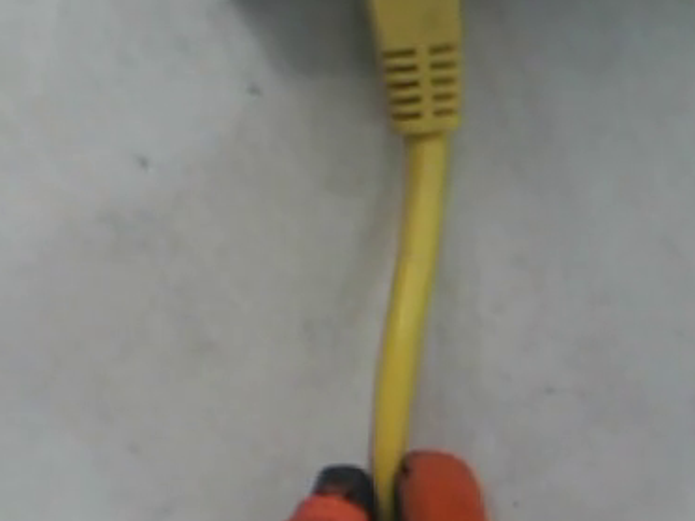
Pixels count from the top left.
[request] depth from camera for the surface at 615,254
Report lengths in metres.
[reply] Approximately 0.140 metres.
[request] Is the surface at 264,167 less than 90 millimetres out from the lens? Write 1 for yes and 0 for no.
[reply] 0
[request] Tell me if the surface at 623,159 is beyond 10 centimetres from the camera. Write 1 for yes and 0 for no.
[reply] 1
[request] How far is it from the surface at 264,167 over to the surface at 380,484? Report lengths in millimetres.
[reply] The distance is about 50 millimetres.
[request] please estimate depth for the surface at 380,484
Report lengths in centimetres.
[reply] Roughly 11.3 centimetres.
